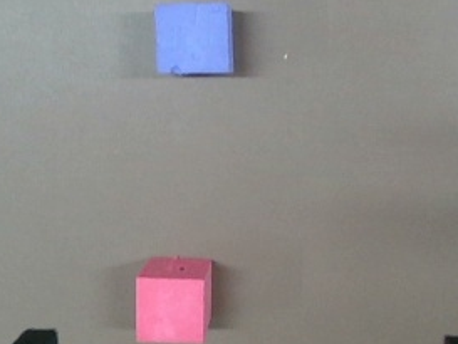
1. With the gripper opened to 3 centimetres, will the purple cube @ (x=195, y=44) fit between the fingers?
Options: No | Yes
No
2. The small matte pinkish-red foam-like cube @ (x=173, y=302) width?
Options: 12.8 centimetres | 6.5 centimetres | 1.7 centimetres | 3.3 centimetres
6.5 centimetres
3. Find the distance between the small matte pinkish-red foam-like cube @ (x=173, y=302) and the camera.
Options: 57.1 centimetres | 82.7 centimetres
57.1 centimetres
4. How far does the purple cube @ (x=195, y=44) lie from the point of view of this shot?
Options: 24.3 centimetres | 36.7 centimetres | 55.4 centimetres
55.4 centimetres
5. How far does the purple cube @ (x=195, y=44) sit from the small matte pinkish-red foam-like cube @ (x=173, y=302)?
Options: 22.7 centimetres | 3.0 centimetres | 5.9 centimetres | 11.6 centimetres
22.7 centimetres
